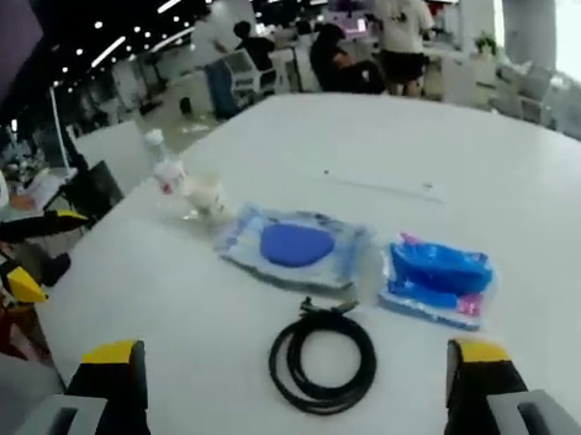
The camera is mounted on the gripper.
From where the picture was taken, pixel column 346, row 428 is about 17.6 cm away.
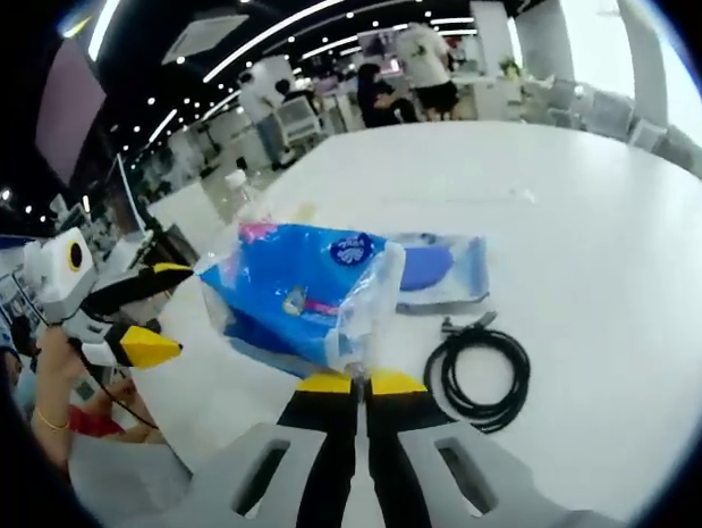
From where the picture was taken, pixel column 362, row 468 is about 16.2 cm away.
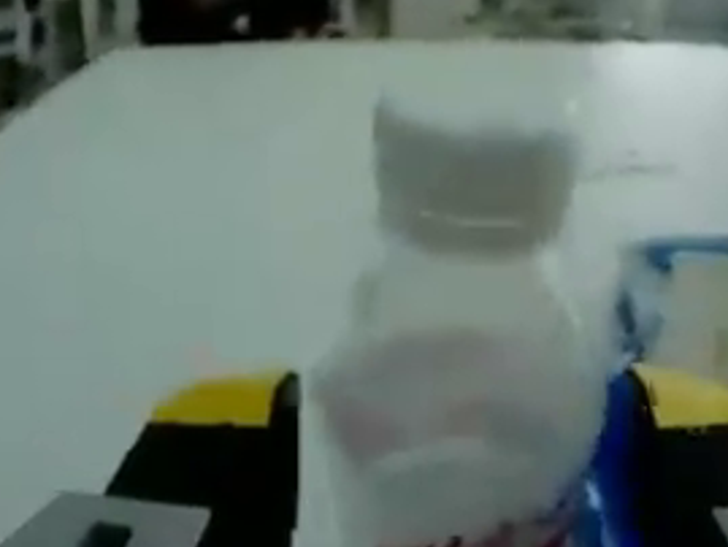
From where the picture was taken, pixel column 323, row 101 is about 65.7 cm away.
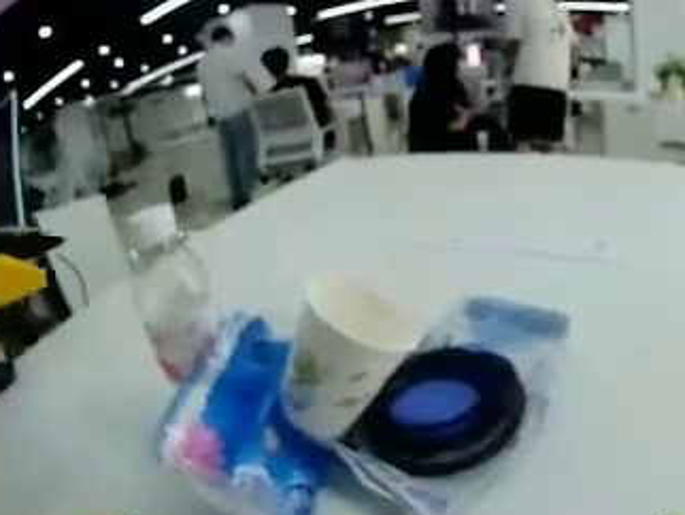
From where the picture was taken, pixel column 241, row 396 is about 26.1 cm away.
